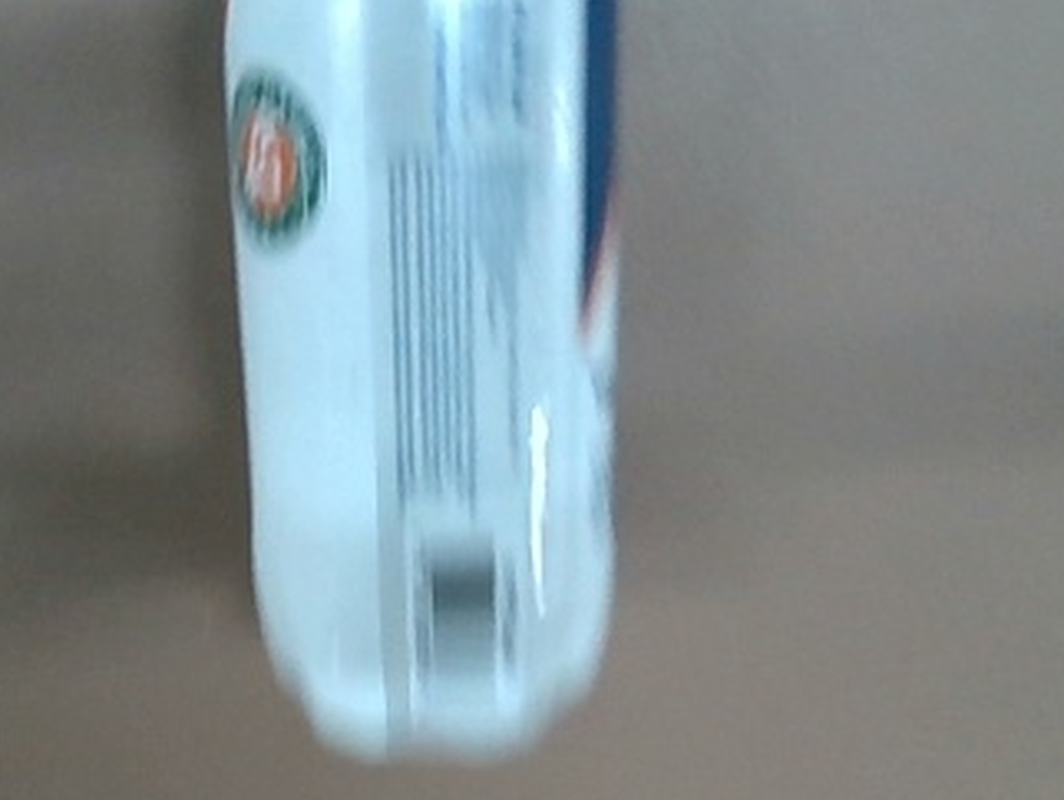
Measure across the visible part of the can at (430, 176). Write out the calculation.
Physical size ≈ 6.9 cm
Endpoints: (229, 176), (616, 176)
Size in the image = 616 - 229 = 387 px
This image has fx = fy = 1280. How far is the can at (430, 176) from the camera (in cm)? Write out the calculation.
Depth = focal length · physical size / size in the image = 1280 · 6.9 / 387 = 22.8 cm
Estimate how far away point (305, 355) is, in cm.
22.6
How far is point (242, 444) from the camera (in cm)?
31.0
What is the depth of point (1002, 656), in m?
0.330
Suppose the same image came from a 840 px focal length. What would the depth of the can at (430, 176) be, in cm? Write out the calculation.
Depth = focal length · physical size / size in the image = 840 · 6.9 / 387 = 15.0 cm
